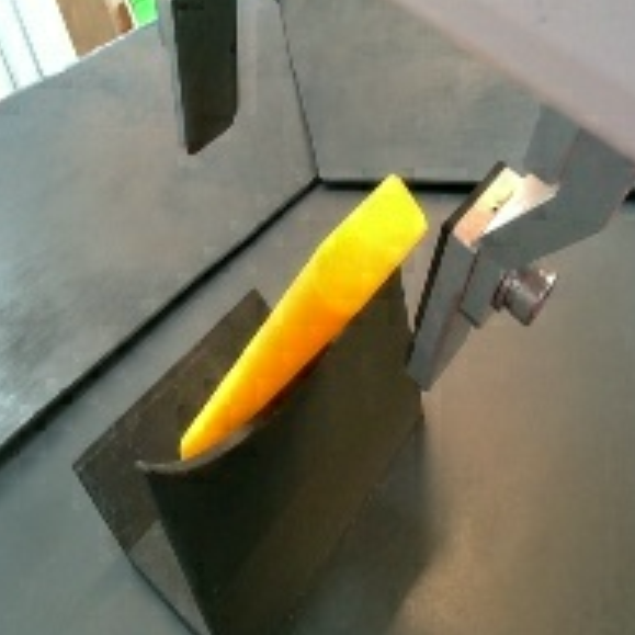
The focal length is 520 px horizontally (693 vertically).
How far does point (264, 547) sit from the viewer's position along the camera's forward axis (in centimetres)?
17.3

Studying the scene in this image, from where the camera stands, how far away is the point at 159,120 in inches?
17.80

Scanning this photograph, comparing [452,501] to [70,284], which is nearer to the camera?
[452,501]

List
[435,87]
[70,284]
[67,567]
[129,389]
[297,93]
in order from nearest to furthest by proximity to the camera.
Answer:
[67,567] → [129,389] → [70,284] → [435,87] → [297,93]

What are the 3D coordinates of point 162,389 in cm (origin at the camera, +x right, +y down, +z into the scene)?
(-7.7, 2.7, 25.0)

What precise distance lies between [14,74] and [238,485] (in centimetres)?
46.4

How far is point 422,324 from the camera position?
0.128 m

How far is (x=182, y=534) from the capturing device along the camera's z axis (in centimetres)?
14.7

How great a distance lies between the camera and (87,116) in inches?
16.80

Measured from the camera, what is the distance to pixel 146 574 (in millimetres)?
208

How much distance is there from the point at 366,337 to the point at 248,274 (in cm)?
21.5

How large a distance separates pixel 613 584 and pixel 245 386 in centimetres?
12.3

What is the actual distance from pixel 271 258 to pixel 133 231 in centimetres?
11.2

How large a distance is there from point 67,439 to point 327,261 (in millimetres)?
259

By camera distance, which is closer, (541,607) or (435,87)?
(541,607)

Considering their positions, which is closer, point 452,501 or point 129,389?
point 452,501

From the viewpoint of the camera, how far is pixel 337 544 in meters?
0.202

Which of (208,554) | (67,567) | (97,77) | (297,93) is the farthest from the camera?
(297,93)

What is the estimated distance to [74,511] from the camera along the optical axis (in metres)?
0.263

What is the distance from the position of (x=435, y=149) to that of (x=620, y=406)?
8.90 inches

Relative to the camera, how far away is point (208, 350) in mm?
267

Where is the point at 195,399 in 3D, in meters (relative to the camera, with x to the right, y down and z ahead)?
(-0.061, 0.031, 0.255)

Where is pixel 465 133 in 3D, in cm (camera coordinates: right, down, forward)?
(10.7, -10.0, 38.6)
